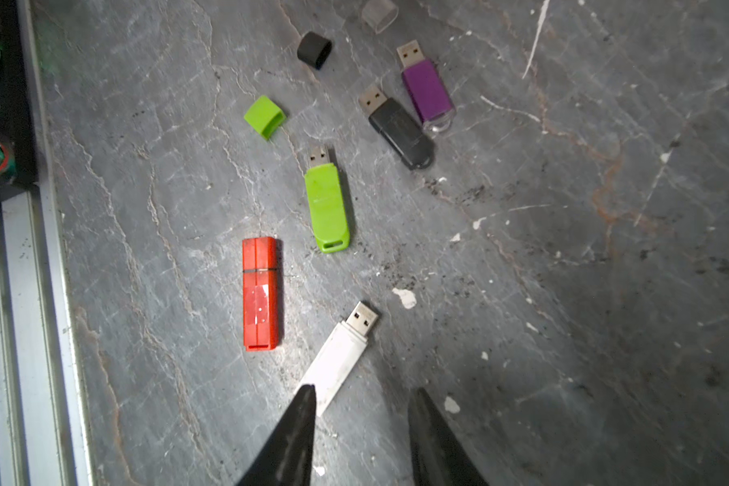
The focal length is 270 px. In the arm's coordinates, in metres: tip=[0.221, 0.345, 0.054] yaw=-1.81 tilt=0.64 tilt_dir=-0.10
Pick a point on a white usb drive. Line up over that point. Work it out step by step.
White usb drive: at (343, 348)
Spot straight below the gripper: (376, 365)
Offset right in the image ≈ -0.016 m
Offset up in the image ≈ 0.008 m
Image right, in the arm's axes = (cos(yaw), sin(yaw)) = (cos(-1.81), sin(-1.81)) = (-0.237, -0.972)
Image up, in the arm's axes = (-sin(yaw), cos(yaw)) = (0.972, -0.237)
Move = offset right × image right + offset up × image up = -0.016 × (-0.237, -0.972) + 0.008 × (0.972, -0.237) = (0.012, 0.014) m
New position = tip + move = (0.221, 0.345) + (0.012, 0.014) = (0.233, 0.359) m
Distance to move = √(0.012² + 0.014²) = 0.018 m
Lined up to begin with (within 0.02 m)? 0.018 < 0.02, so yes
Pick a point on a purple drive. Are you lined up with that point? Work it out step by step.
Purple drive: at (424, 85)
Spot straight below the gripper: (376, 365)
Offset right in the image ≈ 0.028 m
Offset up in the image ≈ 0.139 m
Image right, in the arm's axes = (cos(yaw), sin(yaw)) = (cos(-1.81), sin(-1.81)) = (-0.237, -0.972)
Image up, in the arm's axes = (-sin(yaw), cos(yaw)) = (0.972, -0.237)
Move = offset right × image right + offset up × image up = 0.028 × (-0.237, -0.972) + 0.139 × (0.972, -0.237) = (0.128, -0.060) m
New position = tip + move = (0.221, 0.345) + (0.128, -0.060) = (0.349, 0.285) m
Distance to move = √(0.128² + (-0.060)²) = 0.141 m
Lined up (within 0.02 m)? 0.141 ≥ 0.02, so no
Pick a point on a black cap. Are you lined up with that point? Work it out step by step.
Black cap: at (313, 51)
Spot straight below the gripper: (376, 365)
Offset right in the image ≈ -0.036 m
Offset up in the image ≈ 0.165 m
Image right, in the arm's axes = (cos(yaw), sin(yaw)) = (cos(-1.81), sin(-1.81)) = (-0.237, -0.972)
Image up, in the arm's axes = (-sin(yaw), cos(yaw)) = (0.972, -0.237)
Move = offset right × image right + offset up × image up = -0.036 × (-0.237, -0.972) + 0.165 × (0.972, -0.237) = (0.169, -0.004) m
New position = tip + move = (0.221, 0.345) + (0.169, -0.004) = (0.390, 0.341) m
Distance to move = √(0.169² + (-0.004)²) = 0.169 m
Lined up (within 0.02 m)? 0.169 ≥ 0.02, so no
